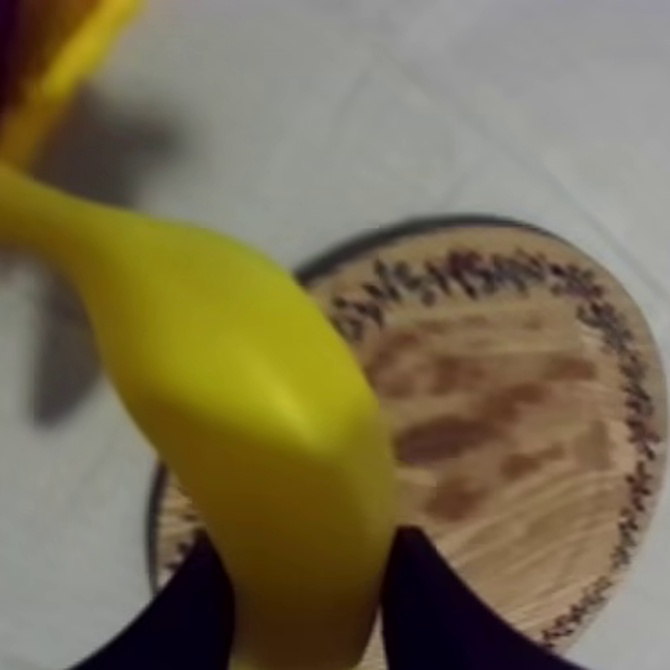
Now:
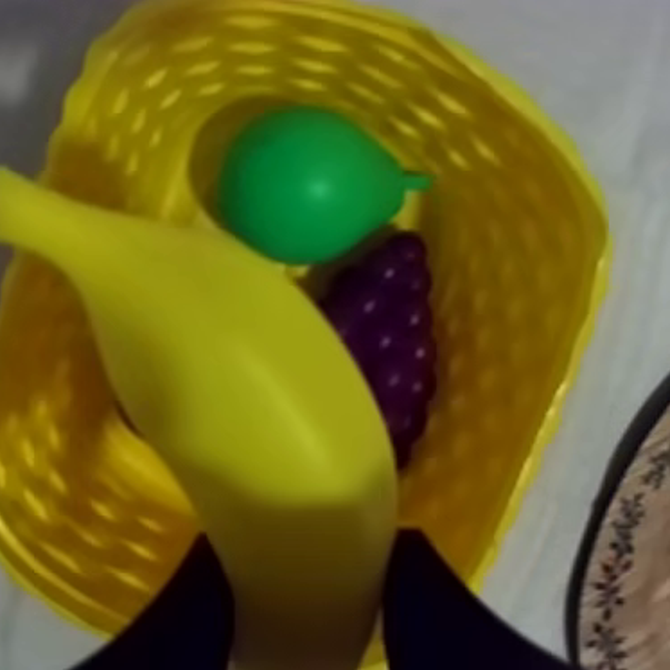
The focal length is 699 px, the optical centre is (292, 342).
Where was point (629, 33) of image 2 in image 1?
out of view
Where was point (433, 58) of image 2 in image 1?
out of view
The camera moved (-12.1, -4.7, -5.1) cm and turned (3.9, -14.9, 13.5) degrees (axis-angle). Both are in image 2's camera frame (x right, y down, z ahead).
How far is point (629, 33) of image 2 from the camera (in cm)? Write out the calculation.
Match in image 1: out of view, so can't triangulate
Depth ≈ 31.0 cm
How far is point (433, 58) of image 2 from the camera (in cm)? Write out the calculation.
Match in image 1: out of view, so can't triangulate
Depth ≈ 21.0 cm
